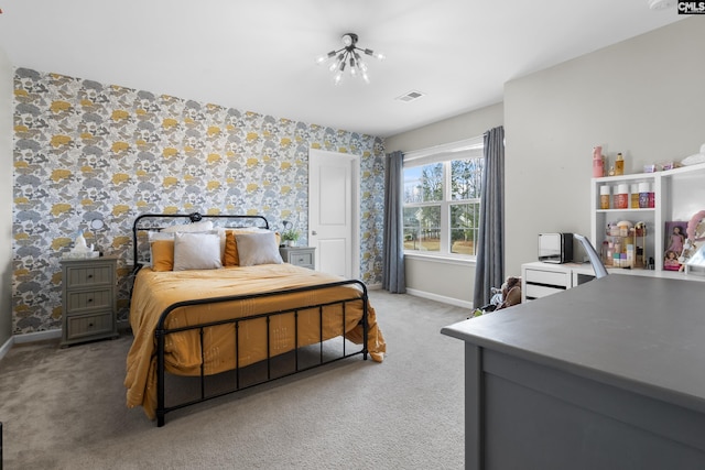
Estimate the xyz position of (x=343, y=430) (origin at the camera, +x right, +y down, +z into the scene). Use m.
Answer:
(-0.05, 1.05, 1.84)

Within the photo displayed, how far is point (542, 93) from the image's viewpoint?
323 centimetres

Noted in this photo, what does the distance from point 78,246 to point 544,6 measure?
4.23 meters

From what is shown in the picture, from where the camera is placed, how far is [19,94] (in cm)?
318

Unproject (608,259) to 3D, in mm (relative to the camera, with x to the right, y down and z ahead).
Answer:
(2036, 193, 2742)

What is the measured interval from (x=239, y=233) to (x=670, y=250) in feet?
12.3

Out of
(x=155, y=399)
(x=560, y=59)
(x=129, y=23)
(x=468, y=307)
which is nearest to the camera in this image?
(x=155, y=399)

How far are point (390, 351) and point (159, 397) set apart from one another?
5.74ft

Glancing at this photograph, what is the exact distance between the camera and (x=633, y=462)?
0.54 meters

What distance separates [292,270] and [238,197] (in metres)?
1.57

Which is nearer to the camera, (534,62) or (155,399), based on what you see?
(155,399)

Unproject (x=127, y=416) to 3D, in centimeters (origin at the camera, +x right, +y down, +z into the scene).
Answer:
(-129, 104, 197)

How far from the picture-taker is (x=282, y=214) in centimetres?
470

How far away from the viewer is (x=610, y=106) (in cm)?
281

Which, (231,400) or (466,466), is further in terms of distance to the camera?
(231,400)

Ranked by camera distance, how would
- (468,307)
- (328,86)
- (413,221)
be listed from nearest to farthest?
(328,86)
(468,307)
(413,221)

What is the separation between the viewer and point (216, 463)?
159cm

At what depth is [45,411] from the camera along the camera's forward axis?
2029mm

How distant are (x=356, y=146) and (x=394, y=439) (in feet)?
14.3

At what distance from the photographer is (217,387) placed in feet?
7.55

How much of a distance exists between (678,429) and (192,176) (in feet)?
14.2

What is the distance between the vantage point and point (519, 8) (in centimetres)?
229

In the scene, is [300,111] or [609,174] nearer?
[609,174]
